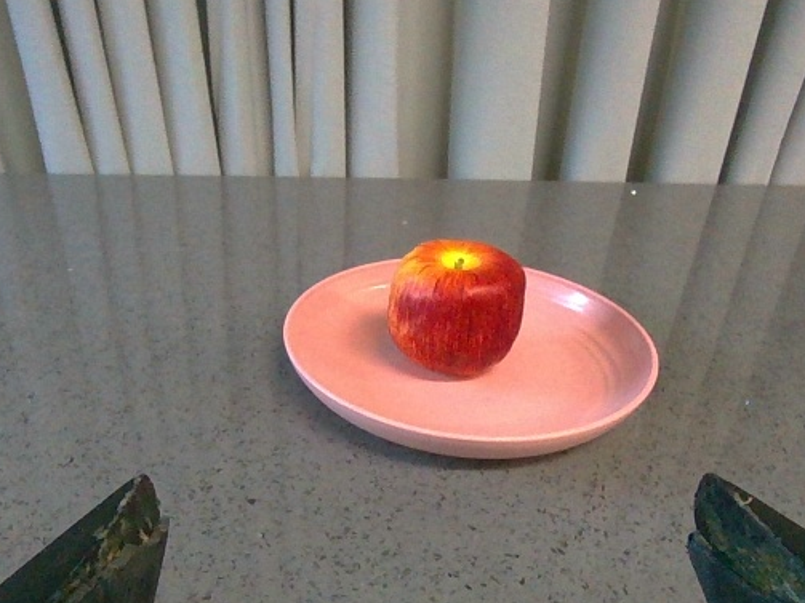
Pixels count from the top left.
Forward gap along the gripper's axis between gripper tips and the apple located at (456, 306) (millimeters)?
Around 199 mm to go.
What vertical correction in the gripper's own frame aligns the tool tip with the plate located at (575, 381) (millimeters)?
The up/down offset of the plate located at (575, 381) from the tool axis, in the tool frame, is 116 mm down.
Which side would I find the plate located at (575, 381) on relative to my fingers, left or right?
Right for the plate located at (575, 381).
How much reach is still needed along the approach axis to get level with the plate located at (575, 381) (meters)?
0.210 m in the pointing direction.
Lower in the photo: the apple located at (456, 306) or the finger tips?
In the photo, the finger tips appear lower than the apple located at (456, 306).
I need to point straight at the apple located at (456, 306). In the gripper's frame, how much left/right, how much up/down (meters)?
To center the apple located at (456, 306) on the tool axis, the gripper moves 0.039 m to the right and 0.066 m down.
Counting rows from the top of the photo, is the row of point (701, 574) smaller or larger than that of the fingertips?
The row number is larger for point (701, 574).
